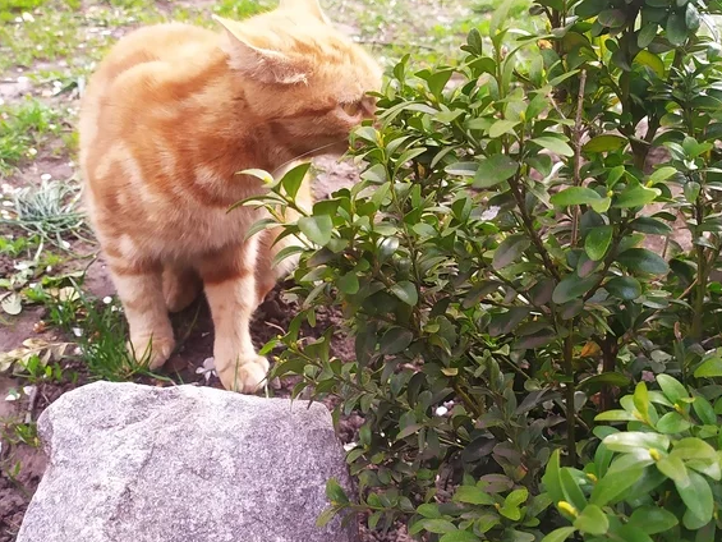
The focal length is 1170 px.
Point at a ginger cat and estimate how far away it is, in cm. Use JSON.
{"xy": [199, 157], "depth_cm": 104.0}
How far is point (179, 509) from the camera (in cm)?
82.9
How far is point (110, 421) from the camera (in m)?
0.88
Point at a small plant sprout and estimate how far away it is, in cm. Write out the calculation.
Location: (50, 211)
Edges: (14, 192), (82, 229)
Apparent size = √((82 − 14)² + (229 − 192)²) = 77 px
Actual size ≈ 8.4 cm
Distance from the camera = focal length × actual size / apparent size = 1170 × 8.4 / 77 = 127.6 cm
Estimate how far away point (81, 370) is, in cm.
110.1
